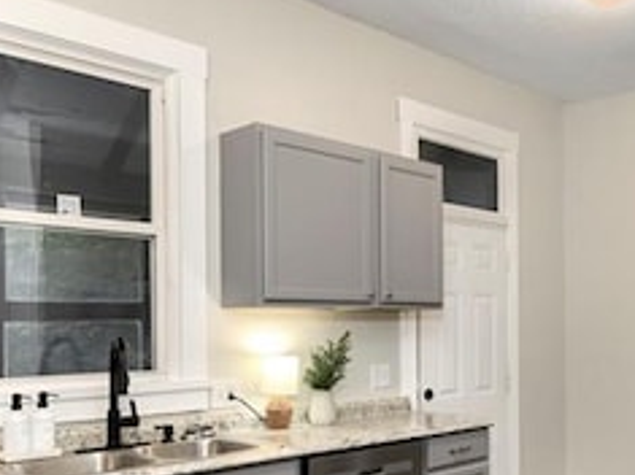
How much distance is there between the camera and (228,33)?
11.9 ft

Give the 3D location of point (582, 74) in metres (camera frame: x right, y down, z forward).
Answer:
(1.64, -1.02, 4.52)

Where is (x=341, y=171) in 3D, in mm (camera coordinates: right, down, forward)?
(143, -285, 3523)

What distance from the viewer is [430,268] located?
3801mm

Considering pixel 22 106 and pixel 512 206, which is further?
pixel 512 206

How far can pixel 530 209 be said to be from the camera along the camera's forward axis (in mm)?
4850

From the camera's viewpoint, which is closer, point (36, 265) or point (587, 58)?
point (36, 265)

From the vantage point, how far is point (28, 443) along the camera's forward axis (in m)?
2.83

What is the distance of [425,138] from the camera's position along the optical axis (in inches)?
172

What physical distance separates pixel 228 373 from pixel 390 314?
0.99 metres

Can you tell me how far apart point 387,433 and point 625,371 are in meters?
2.17

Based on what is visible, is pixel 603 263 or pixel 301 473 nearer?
pixel 301 473

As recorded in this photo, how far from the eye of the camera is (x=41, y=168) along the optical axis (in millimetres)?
3257

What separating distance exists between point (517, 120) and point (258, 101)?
6.28 feet

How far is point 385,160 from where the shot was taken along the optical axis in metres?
3.67

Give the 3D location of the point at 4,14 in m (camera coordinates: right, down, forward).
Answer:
(-1.01, -0.74, 3.09)

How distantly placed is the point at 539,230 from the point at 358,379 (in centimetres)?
179

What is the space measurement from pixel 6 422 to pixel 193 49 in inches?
64.9

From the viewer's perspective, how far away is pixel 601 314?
4.75 m

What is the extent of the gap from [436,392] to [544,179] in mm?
1737

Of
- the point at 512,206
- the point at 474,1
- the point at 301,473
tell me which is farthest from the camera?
the point at 512,206

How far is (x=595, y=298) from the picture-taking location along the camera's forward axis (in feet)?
15.7

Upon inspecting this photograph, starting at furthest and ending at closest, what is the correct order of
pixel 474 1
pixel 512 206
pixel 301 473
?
pixel 512 206
pixel 474 1
pixel 301 473
